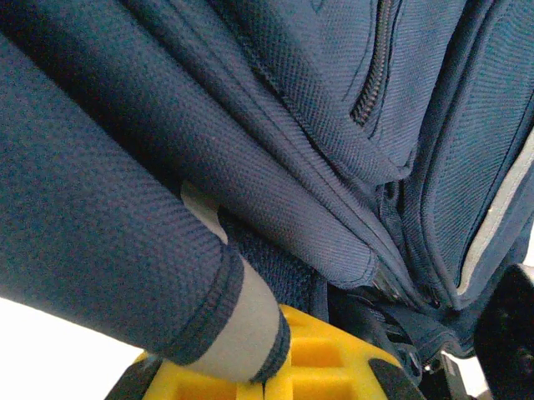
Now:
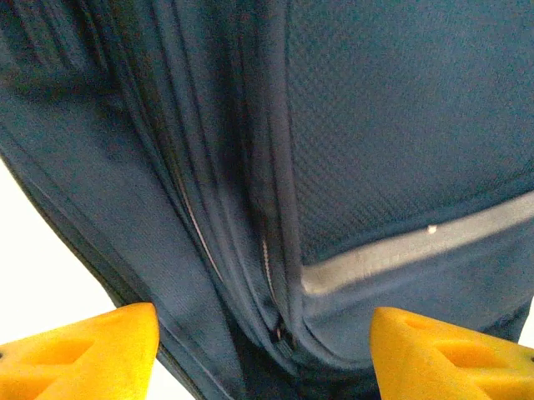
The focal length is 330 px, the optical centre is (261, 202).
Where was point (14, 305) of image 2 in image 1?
out of view
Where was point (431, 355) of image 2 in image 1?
on the gripper
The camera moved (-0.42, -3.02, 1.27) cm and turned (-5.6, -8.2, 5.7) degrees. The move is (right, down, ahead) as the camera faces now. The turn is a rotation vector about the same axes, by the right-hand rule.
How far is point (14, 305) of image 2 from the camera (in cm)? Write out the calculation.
Same point in image 1: out of view, so can't triangulate
Depth by eye: about 12.5 cm
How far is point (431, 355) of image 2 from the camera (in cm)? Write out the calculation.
Same point in image 1: it moves with the camera, so can't triangulate
Depth by eye: about 6.5 cm
